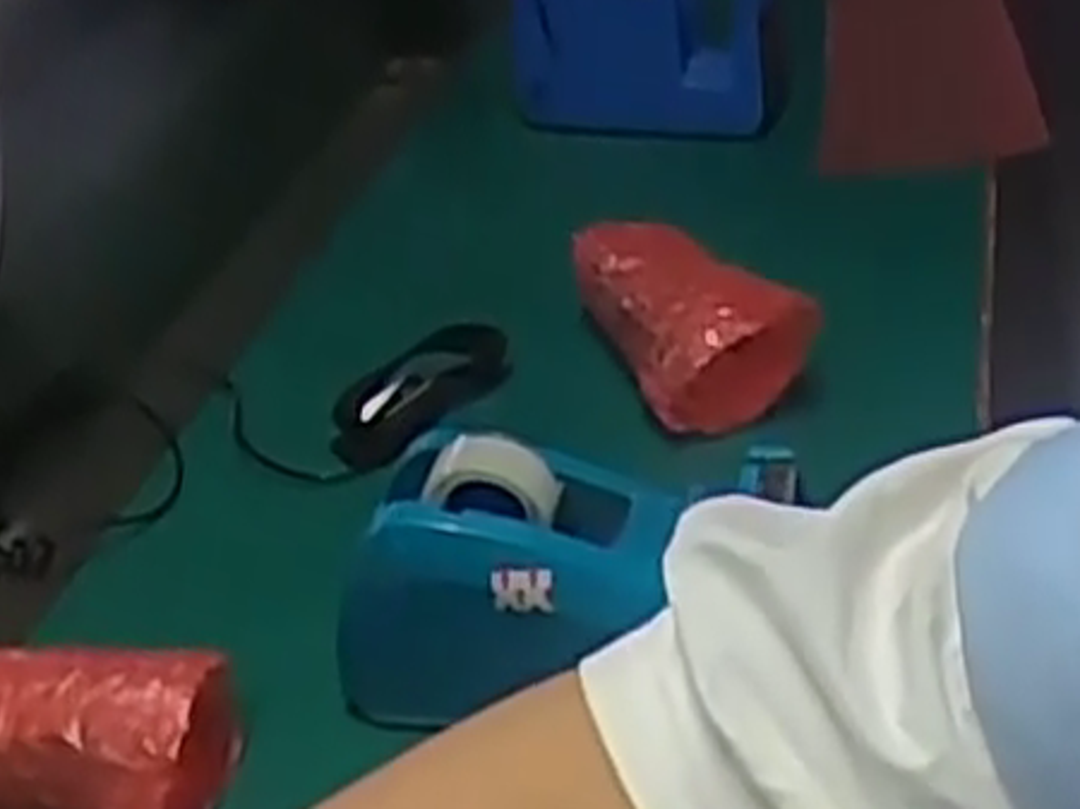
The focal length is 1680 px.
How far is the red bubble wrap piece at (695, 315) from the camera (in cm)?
65.5
